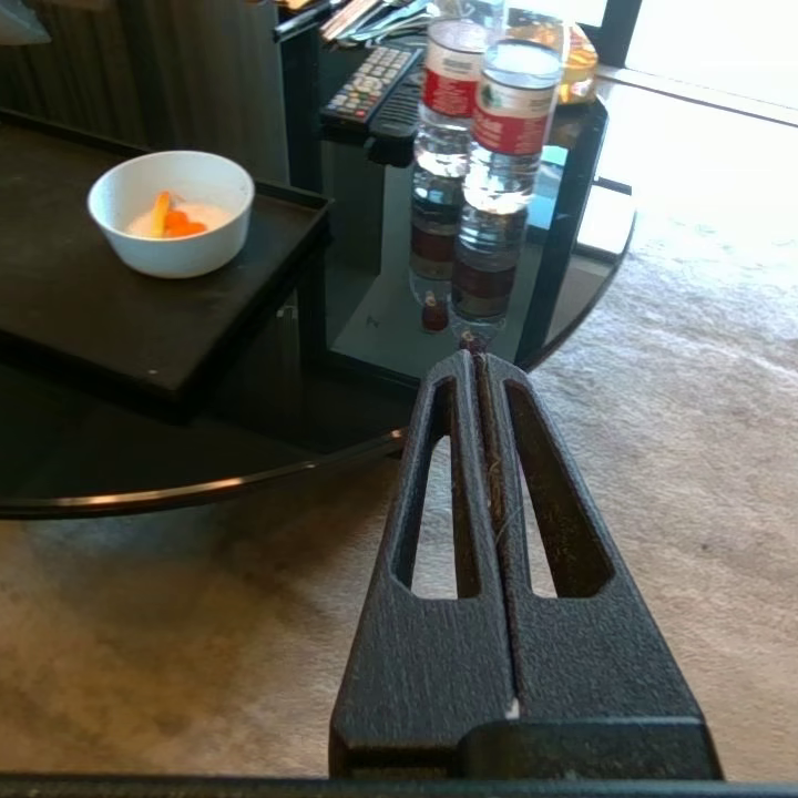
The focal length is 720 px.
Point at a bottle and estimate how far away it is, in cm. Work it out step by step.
Pixel: (522, 68)
Endpoints: (477, 97), (553, 112)
Apparent span = √((553 − 477)² + (112 − 97)²) = 77 px
True span ≈ 6.3 cm
Distance from the camera = focal length × true span ÷ apparent span = 720 × 6.3 ÷ 77 = 58.9 cm
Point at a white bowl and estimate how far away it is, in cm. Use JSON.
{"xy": [197, 175], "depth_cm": 58.9}
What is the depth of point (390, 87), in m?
0.762
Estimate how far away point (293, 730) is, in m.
0.749
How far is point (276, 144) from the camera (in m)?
0.702
